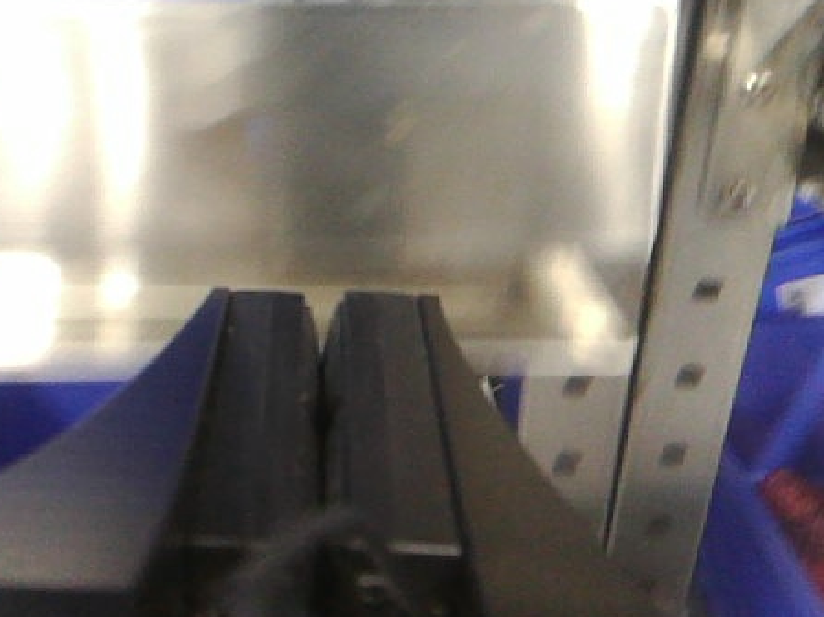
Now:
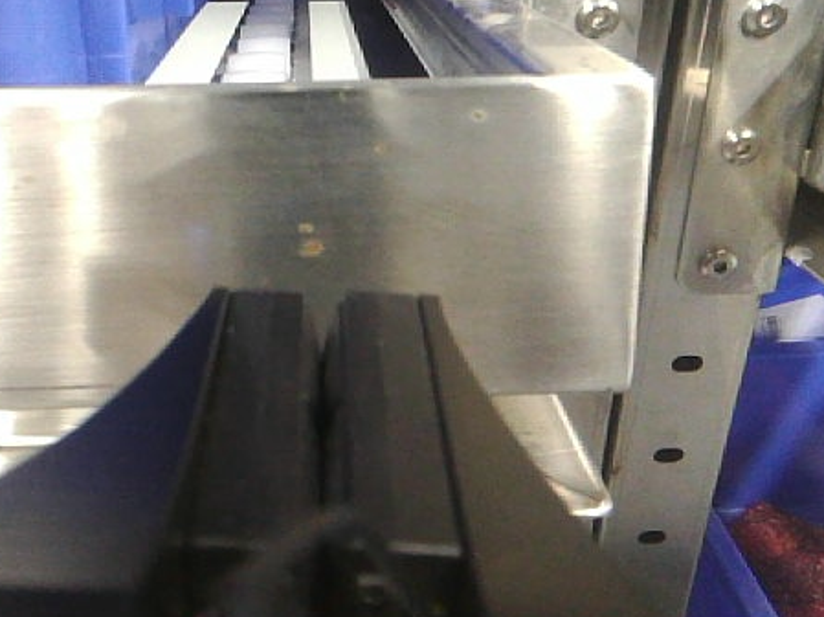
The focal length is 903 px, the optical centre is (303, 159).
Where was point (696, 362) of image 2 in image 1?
[715, 291]
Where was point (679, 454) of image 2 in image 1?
[698, 378]
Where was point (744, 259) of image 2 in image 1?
[760, 192]
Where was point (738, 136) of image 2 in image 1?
[757, 77]
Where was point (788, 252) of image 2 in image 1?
[800, 186]
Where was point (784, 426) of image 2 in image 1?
[806, 396]
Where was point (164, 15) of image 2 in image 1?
out of view
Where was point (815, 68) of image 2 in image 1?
out of view
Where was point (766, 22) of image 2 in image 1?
out of view
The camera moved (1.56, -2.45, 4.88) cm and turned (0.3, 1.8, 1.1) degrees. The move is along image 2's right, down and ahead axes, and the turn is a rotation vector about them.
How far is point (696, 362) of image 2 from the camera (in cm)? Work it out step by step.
In image 1: (715, 291)
Lens distortion: small
With the camera's turn undone = (715, 291) rotated by (-0.3, -1.8, -1.1) degrees = (684, 286)
Shift in y = 286 - 362 = -76 px
Pixels from centre = 286 - 159 = 127 px
Depth = (focal length * move down - pixels from centre * move ahead) / shift = (903 * (-2.45) - 127 * 4.88) / (-76) = (-2212.35 - 619.76) / (-76) = -2832.11 / (-76) = 37.3 cm
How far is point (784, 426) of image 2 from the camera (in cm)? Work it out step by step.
In image 1: (806, 396)
Lens distortion: small
With the camera's turn undone = (806, 396) rotated by (-0.3, -1.8, -1.1) degrees = (774, 388)
Shift in y = 388 - 426 = -38 px
Pixels from centre = 388 - 159 = 229 px
Depth = (focal length * move down - pixels from centre * move ahead) / shift = (903 * (-2.45) - 229 * 4.88) / (-38) = (-2212.35 - 1117.52) / (-38) = -3329.87 / (-38) = 87.6 cm
